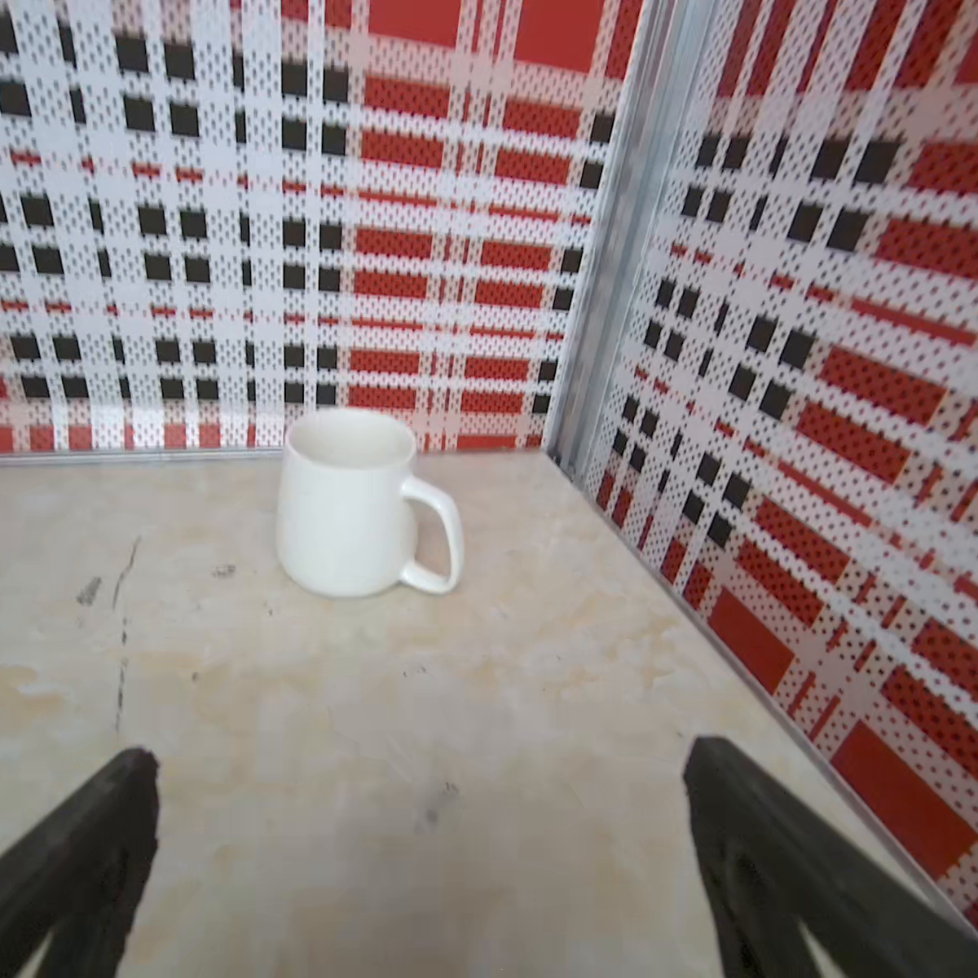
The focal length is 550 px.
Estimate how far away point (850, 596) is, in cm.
32.7
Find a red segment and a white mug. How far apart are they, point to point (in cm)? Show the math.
Red segment: at (909, 806), depth ≈ 29.7 cm
White mug: at (350, 483), depth ≈ 30.4 cm
Offset across the image ≈ 34.7 cm
Depth offset = 30.4 − 29.7 = 0.7 cm
Total distance = √(offset across the image² + depth offset²) = √(34.7² + 0.7²) = 34.7 cm
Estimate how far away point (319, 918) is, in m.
0.205
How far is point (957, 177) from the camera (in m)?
0.272
